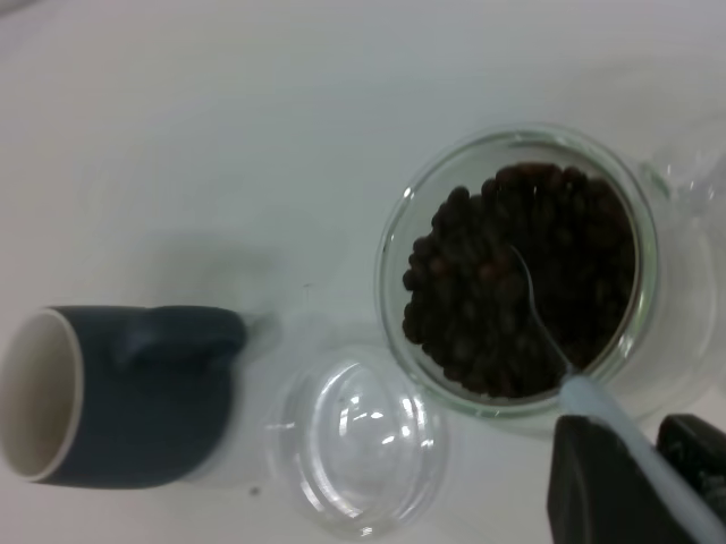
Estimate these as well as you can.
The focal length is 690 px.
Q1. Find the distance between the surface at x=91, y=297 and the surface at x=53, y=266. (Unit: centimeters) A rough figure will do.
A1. 6 cm

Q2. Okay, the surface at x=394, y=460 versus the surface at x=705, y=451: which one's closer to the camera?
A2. The surface at x=705, y=451

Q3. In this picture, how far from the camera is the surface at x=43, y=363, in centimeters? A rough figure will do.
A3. 34 cm

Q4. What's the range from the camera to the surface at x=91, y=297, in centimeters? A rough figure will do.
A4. 46 cm

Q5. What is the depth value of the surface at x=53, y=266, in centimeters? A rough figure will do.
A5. 50 cm

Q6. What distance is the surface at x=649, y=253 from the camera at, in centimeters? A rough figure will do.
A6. 19 cm

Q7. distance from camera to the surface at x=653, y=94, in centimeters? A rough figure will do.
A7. 27 cm

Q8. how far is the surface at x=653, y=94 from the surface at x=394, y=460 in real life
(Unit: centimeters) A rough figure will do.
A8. 18 cm

